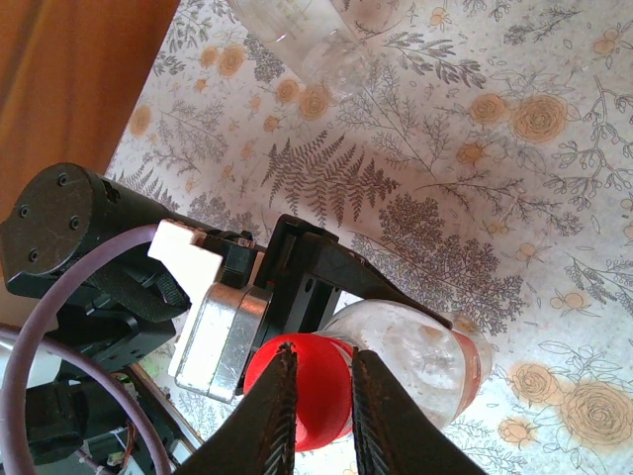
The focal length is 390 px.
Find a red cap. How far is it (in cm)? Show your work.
Pixel: (315, 399)
Edges: (297, 451), (299, 334)
Apparent size = √((299 − 297)² + (451 − 334)²) = 117 px
True size ≈ 2.8 cm
Distance = focal length × true size ÷ apparent size = 390 × 2.8 ÷ 117 = 9.3 cm
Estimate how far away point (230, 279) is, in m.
0.16
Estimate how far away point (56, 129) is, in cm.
56.1
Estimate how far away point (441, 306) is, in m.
0.32
